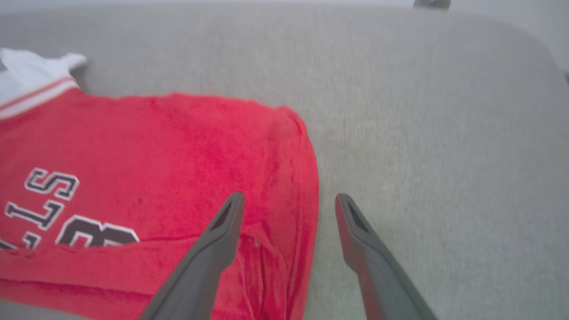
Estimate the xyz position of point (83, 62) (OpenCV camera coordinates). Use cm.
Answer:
(-25.5, -12.4, 28.2)

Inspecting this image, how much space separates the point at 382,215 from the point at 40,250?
30.2cm

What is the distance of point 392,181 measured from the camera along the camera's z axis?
0.204 m

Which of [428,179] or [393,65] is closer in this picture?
[428,179]

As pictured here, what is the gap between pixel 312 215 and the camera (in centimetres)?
18.3

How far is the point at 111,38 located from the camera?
30.6 cm

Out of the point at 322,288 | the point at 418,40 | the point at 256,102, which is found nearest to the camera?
the point at 322,288

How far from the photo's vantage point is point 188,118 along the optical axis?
0.227 m

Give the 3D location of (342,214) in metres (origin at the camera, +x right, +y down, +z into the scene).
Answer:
(0.023, 0.022, 0.091)

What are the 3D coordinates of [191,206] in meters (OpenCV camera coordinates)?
(-0.081, 0.040, 0.200)

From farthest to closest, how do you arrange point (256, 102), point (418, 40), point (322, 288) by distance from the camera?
point (418, 40)
point (256, 102)
point (322, 288)

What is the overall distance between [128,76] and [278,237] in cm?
25.5

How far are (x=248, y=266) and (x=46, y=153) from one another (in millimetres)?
245

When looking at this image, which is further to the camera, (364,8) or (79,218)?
(364,8)

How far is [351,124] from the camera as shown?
228mm

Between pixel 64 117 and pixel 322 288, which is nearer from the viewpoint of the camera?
pixel 322 288

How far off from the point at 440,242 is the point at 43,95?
0.429m

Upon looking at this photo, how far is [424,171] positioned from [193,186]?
20.9 centimetres

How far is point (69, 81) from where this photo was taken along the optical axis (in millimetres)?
256

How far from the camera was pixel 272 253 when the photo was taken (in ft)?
0.560

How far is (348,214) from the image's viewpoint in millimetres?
90

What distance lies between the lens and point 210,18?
0.317 meters

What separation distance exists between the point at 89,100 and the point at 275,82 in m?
0.207
